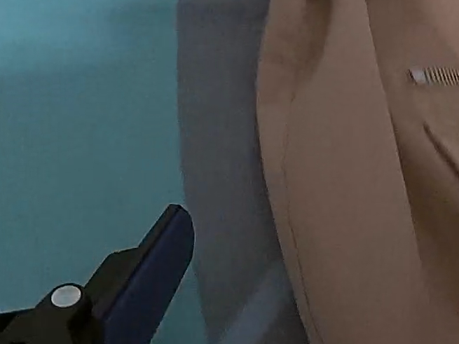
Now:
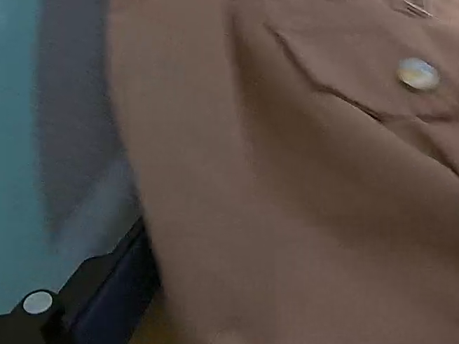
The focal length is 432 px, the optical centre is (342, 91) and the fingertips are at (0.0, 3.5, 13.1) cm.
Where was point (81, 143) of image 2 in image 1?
[237, 244]
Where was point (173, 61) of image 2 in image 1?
[341, 169]
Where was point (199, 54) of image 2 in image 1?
[368, 164]
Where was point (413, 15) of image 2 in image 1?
out of view
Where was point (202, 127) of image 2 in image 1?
[376, 239]
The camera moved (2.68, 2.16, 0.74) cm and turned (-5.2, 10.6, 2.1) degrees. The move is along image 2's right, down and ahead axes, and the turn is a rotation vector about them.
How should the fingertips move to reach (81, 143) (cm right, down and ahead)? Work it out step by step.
Same point in image 1: (237, 244)
Lens distortion: too large to triangulate
Estimated depth ≈ 11.4 cm
Right of the camera ≈ -8.0 cm
Down from the camera ≈ 1.6 cm
Offset = (right, down, depth) - fingertips = (-8.0, 1.6, 11.4) - (0.0, 3.5, 13.1) = (-8.0, -1.9, -1.7) cm
If I closed now, would that point be between the fingertips? no
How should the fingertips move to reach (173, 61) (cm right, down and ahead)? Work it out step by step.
Same point in image 1: (341, 169)
Lens distortion: too large to triangulate
Estimated depth ≈ 12.8 cm
Right of the camera ≈ -5.3 cm
Down from the camera ≈ -1.0 cm
Offset = (right, down, depth) - fingertips = (-5.3, -1.0, 12.8) - (0.0, 3.5, 13.1) = (-5.3, -4.5, -0.3) cm
If I closed now, would that point be between the fingertips? no
